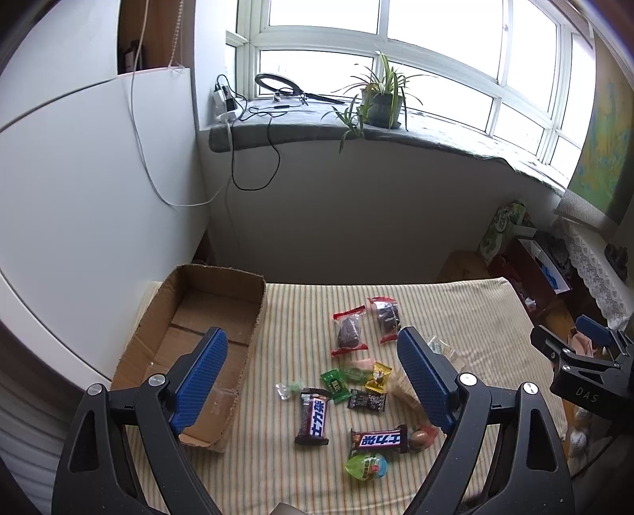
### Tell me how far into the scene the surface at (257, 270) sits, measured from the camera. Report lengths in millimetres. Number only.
948

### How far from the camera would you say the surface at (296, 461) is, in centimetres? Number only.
22.7

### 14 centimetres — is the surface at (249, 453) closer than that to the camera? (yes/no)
No.

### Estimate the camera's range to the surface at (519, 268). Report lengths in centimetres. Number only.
69.8

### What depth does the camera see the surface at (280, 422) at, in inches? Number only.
10.4

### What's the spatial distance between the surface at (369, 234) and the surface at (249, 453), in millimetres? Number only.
755

